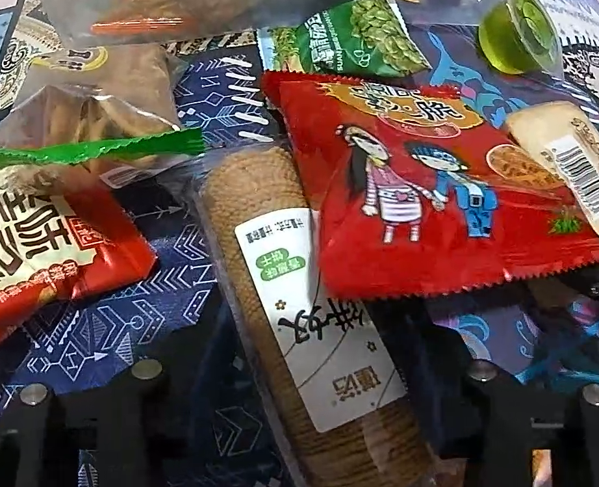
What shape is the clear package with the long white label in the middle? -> It is a long cylinder.
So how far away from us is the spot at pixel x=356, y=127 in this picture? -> 111 mm.
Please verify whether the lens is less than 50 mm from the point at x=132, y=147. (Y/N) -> N.
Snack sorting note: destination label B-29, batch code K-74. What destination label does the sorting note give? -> B-29
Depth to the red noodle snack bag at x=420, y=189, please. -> 91 mm.
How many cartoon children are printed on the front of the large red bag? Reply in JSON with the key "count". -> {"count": 2}
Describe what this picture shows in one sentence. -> Several packaged snacks, including red bags and a clear pack of round brown biscuits, lie on a dark blue patterned cloth in front of a black gripper.
